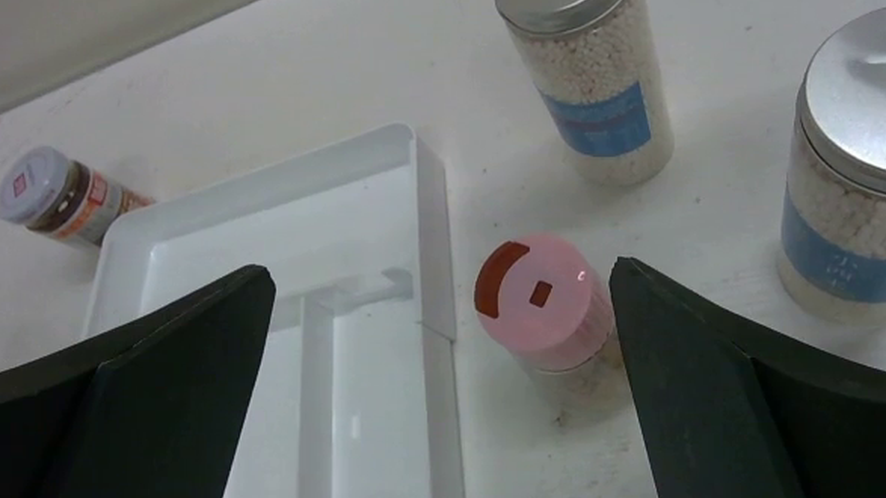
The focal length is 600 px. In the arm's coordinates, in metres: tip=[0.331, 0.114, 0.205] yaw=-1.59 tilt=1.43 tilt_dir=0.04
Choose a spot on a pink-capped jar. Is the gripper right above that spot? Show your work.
Pink-capped jar: pixel (542, 305)
Going straight down, the gripper lands at: (552, 367)
Gap right in the picture ~ 0.004 m
Gap up in the picture ~ 0.019 m
Picture right, in the arm's axes = (cos(yaw), sin(yaw)) = (cos(-1.59), sin(-1.59)) = (-0.019, -1.000)
Picture up, in the arm's axes = (-sin(yaw), cos(yaw)) = (1.000, -0.019)
Move = gap right * picture right + gap up * picture up = 0.004 * (-0.019, -1.000) + 0.019 * (1.000, -0.019) = (0.019, -0.004) m
New position = tip + move = (0.331, 0.114) + (0.019, -0.004) = (0.350, 0.110) m
Distance to move = sqrt(0.019**2 + (-0.004)**2) = 0.019 m
Lined up (within 0.02 m)? 0.019 < 0.02, so yes
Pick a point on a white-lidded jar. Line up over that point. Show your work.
White-lidded jar: pixel (50, 193)
Going straight down, the gripper lands at: (552, 367)
Gap right in the picture ~ -0.355 m
Gap up in the picture ~ 0.167 m
Picture right, in the arm's axes = (cos(yaw), sin(yaw)) = (cos(-1.59), sin(-1.59)) = (-0.019, -1.000)
Picture up, in the arm's axes = (-sin(yaw), cos(yaw)) = (1.000, -0.019)
Move = gap right * picture right + gap up * picture up = -0.355 * (-0.019, -1.000) + 0.167 * (1.000, -0.019) = (0.174, 0.352) m
New position = tip + move = (0.331, 0.114) + (0.174, 0.352) = (0.505, 0.466) m
Distance to move = sqrt(0.174**2 + 0.352**2) = 0.393 m
Lined up before moving (within 0.02 m)? 0.393 >= 0.02, so no
